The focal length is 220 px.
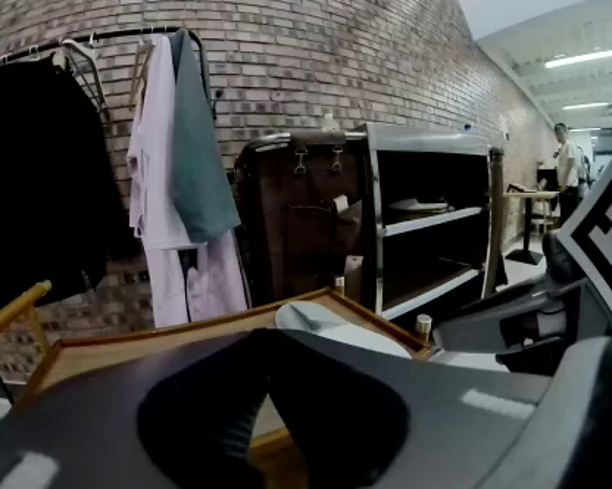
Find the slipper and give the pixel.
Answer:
(340, 326)

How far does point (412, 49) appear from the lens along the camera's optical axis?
1.251 meters

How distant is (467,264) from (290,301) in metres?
1.090

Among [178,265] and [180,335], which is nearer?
[180,335]

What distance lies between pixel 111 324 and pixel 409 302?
1.225 meters

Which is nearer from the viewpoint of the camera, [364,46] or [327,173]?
[327,173]

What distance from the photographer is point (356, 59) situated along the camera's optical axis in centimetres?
103.8

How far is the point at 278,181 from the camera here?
0.537 metres

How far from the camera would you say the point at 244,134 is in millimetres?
840

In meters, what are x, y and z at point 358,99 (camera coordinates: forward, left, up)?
(1.079, -0.311, 0.785)

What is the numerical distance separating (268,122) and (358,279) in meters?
0.739

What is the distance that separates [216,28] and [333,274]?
3.726ft

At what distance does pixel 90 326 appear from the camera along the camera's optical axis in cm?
67.3

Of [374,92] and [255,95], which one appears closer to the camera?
[255,95]

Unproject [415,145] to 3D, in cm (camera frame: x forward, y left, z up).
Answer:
(64.4, -35.6, 30.5)

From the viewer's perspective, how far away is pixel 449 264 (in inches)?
44.05

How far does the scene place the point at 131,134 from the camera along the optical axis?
57.7cm

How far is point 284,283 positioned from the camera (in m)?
0.610
